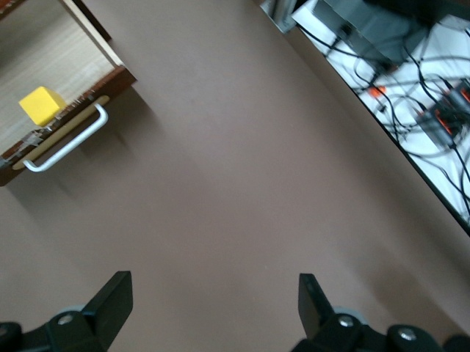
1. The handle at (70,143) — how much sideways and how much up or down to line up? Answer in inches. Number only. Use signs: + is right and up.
(-10.9, 3.2)
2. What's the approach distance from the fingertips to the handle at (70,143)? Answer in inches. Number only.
13.4
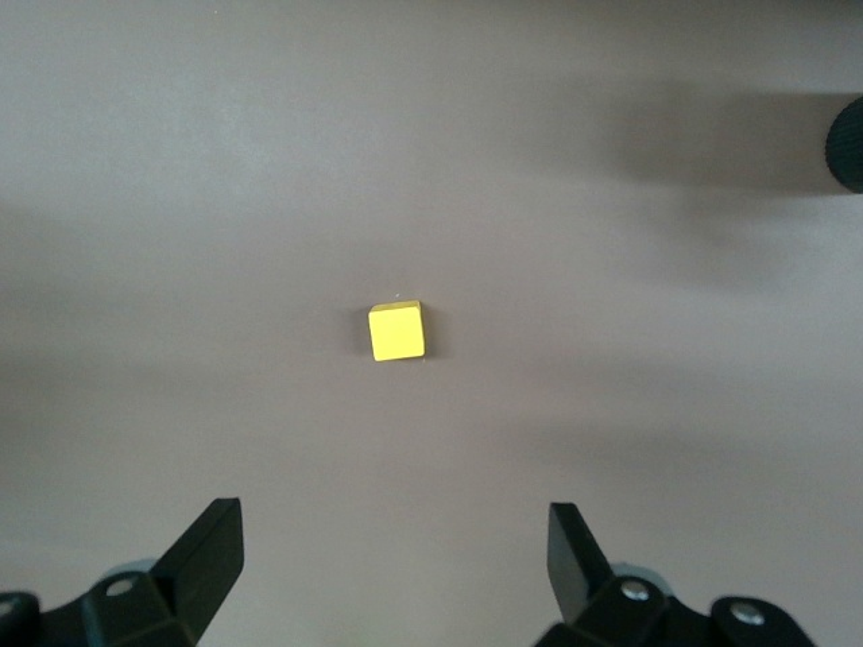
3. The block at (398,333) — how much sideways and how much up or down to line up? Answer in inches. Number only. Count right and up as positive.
(-0.8, 0.5)
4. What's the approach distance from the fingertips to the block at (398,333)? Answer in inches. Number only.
13.8
